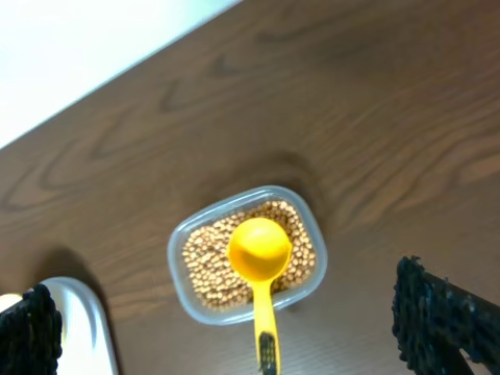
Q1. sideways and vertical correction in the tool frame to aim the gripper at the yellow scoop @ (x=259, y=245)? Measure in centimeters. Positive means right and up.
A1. (4.7, -13.0)

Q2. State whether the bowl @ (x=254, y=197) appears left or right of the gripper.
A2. right

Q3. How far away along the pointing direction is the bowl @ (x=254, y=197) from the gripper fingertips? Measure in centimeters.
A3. 24.9

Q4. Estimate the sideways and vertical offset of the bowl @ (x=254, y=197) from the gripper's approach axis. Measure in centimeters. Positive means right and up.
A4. (4.2, -8.9)

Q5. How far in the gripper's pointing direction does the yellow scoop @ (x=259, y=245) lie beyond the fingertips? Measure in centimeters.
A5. 22.1

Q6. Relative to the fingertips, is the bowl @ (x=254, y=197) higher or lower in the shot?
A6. higher

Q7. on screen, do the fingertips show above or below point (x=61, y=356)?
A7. above

